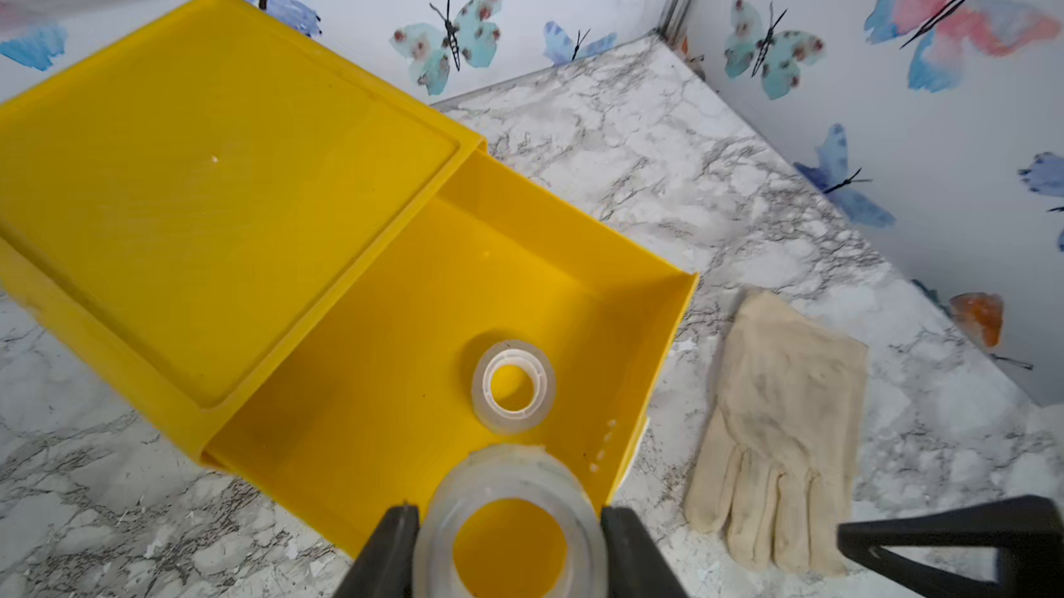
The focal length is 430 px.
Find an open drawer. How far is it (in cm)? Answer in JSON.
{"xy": [403, 303], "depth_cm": 25.8}
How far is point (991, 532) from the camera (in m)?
0.178
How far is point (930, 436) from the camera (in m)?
0.421
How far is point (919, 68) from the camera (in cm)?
48.3
